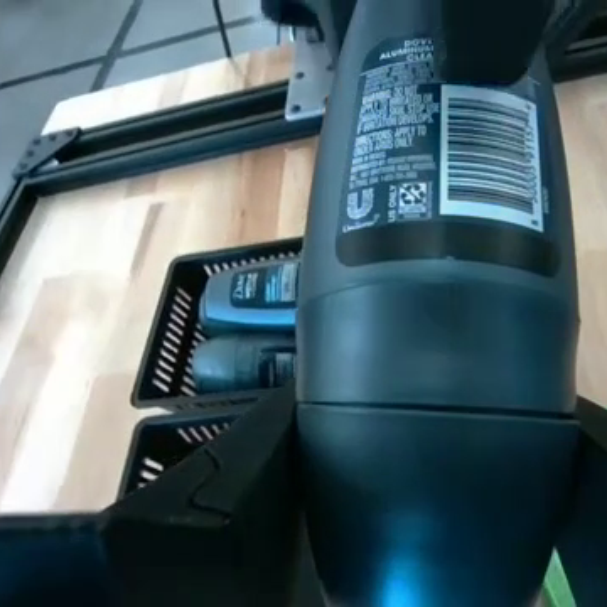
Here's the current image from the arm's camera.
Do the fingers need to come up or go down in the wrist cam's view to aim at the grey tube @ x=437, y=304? Up
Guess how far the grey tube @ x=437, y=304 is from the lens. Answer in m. Around 0.070m
